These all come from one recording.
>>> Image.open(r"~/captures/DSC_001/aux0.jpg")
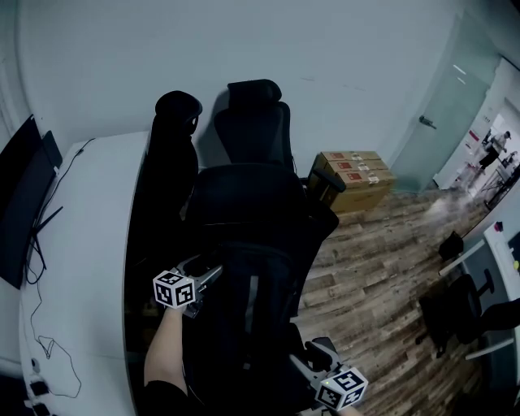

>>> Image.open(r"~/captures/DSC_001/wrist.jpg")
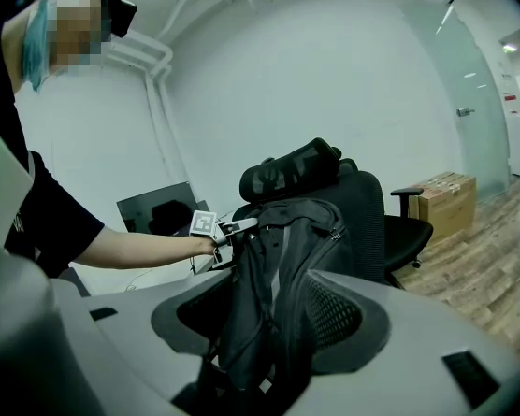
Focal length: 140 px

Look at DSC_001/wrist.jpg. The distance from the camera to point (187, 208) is 3.8 feet.
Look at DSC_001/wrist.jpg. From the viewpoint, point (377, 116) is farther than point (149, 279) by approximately 0.9 feet.
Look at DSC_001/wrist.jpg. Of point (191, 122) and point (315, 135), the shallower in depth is point (315, 135).
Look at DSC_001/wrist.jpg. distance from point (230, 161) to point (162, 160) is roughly 2.5 feet
